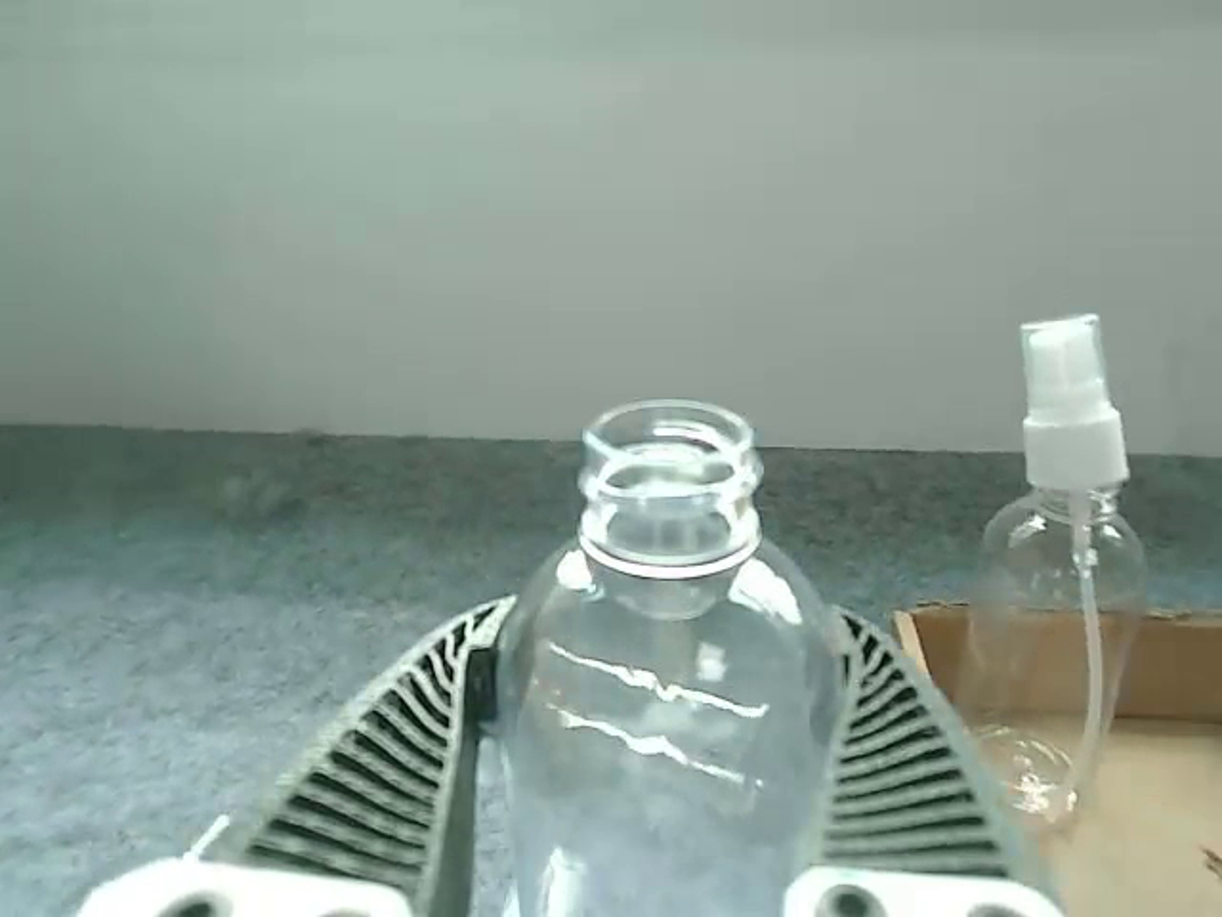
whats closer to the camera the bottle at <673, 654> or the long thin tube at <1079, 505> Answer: The bottle.
